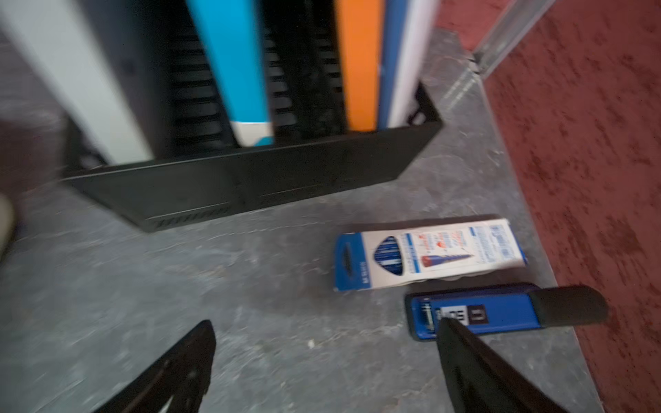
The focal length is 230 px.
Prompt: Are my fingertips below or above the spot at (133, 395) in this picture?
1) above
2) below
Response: 1) above

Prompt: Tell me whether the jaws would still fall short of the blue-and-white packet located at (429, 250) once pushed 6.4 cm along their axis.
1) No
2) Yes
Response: 2) Yes

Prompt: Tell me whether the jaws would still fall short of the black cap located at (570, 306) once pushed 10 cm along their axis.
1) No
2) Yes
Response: 1) No

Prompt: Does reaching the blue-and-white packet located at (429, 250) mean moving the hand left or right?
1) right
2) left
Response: 1) right

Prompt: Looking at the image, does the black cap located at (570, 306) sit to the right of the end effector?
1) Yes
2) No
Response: 1) Yes

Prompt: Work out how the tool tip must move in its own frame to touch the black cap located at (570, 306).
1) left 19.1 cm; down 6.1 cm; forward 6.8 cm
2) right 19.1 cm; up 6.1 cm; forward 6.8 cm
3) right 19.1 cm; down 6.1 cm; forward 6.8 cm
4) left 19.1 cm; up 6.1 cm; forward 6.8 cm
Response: 3) right 19.1 cm; down 6.1 cm; forward 6.8 cm

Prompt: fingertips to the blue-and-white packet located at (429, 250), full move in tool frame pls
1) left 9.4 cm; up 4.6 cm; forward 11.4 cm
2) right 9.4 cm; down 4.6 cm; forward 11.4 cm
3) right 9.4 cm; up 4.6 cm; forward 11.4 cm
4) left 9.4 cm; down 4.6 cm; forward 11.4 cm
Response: 2) right 9.4 cm; down 4.6 cm; forward 11.4 cm

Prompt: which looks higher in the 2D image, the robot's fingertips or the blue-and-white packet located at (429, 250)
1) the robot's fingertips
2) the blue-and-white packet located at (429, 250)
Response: 2) the blue-and-white packet located at (429, 250)

